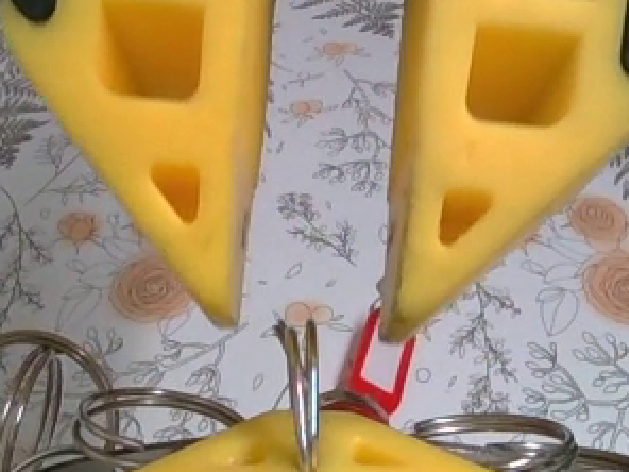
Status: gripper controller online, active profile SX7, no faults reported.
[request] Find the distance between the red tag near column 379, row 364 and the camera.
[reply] Around 32.9 centimeters.
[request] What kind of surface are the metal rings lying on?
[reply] The rings are lying on a pale surface printed with flowers and leaves.
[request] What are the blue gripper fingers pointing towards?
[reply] The fingers are yellow, not blue; they point towards metal rings.
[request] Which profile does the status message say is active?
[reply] The active profile is SX7.
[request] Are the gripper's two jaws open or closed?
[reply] The jaws are open, with a gap between them.
